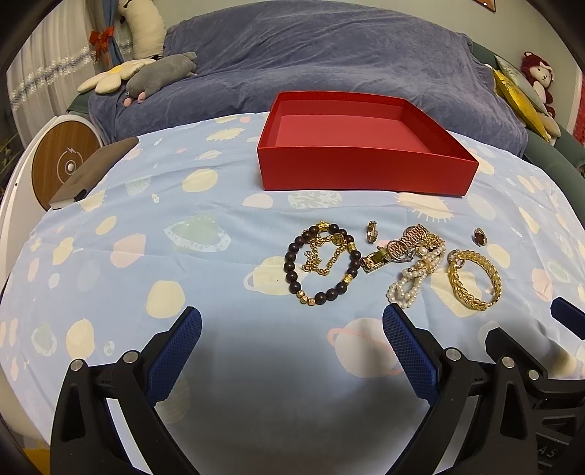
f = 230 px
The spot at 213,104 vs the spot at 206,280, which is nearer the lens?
the spot at 206,280
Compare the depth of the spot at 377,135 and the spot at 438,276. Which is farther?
the spot at 377,135
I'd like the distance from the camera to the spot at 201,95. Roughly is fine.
697 mm
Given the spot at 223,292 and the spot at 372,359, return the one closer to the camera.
the spot at 372,359
